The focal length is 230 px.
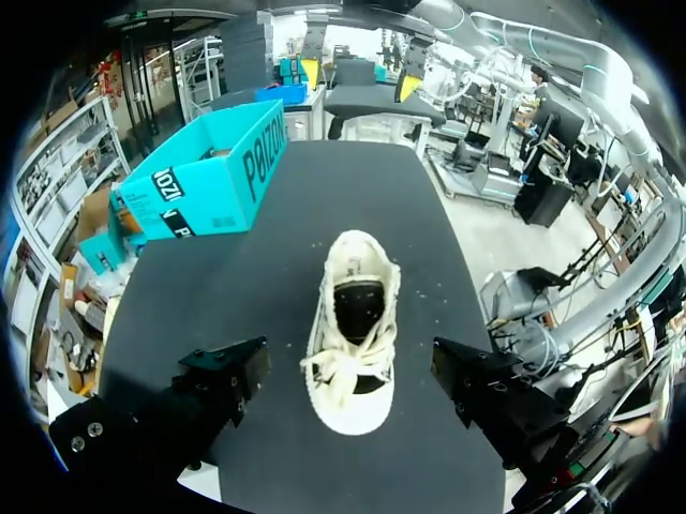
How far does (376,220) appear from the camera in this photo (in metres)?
0.427

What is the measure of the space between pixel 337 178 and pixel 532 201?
82.98 inches

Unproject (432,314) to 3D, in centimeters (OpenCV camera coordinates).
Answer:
(12.3, 7.6, 31.4)

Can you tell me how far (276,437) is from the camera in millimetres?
196

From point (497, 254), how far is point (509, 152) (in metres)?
1.476

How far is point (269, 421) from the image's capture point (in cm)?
20.8

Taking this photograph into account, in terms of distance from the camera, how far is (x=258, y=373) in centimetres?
8.7

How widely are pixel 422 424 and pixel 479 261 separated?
56.65 inches

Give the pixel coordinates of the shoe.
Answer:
[354,320]

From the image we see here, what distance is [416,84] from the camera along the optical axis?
0.591 ft

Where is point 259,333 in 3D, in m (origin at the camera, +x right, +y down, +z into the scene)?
(-0.119, 0.094, 0.276)

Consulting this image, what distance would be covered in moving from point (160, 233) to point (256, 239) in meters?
0.230

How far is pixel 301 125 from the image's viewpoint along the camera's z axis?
3.895 feet

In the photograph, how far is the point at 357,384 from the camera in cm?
20.7

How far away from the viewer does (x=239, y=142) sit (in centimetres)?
30.2

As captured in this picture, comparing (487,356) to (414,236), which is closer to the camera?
(487,356)

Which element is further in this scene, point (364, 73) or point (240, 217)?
point (364, 73)

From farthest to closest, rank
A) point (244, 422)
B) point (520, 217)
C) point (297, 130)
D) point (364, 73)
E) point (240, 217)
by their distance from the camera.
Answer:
point (520, 217), point (364, 73), point (297, 130), point (240, 217), point (244, 422)
